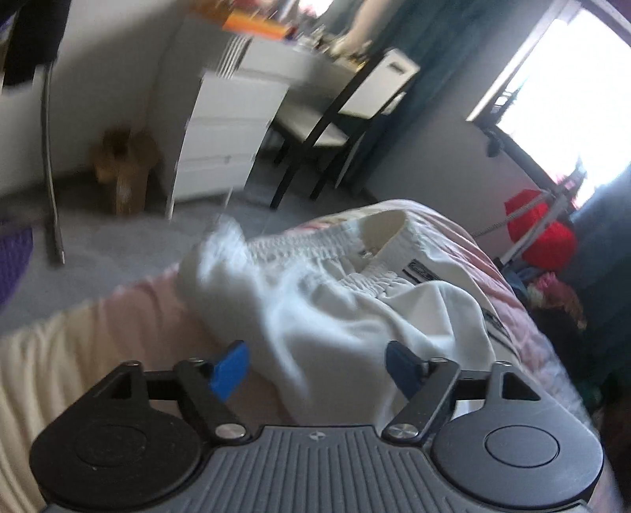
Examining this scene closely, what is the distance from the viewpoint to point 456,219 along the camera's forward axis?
5.247ft

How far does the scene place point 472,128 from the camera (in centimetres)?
138.7

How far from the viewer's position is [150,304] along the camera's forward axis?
244 millimetres

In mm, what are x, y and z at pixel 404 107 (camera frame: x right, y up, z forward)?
(524, 1004, 1522)

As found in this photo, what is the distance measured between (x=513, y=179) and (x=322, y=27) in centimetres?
130.6

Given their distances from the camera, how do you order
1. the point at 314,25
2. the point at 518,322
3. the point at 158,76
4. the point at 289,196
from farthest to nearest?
1. the point at 289,196
2. the point at 314,25
3. the point at 158,76
4. the point at 518,322

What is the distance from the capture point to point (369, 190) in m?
1.940

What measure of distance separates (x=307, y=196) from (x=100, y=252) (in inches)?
45.68

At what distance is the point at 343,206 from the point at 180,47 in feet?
4.289

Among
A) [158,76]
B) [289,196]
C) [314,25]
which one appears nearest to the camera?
[158,76]

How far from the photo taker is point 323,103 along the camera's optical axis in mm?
1559

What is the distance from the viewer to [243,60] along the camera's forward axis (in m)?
0.735

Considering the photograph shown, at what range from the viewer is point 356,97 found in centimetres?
105.7

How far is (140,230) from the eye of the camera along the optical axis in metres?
1.027

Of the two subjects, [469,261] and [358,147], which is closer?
[469,261]

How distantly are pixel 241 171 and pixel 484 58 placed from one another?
1.529 meters

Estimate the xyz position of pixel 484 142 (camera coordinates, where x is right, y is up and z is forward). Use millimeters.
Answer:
(951, 750, 1368)

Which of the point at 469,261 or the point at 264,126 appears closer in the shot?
the point at 469,261

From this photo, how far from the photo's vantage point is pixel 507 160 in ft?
4.305

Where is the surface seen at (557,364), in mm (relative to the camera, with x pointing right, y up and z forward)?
(620, -235, 549)

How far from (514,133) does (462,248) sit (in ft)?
4.577

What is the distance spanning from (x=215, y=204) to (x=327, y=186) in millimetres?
813

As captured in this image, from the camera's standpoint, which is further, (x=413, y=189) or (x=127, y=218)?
(x=413, y=189)
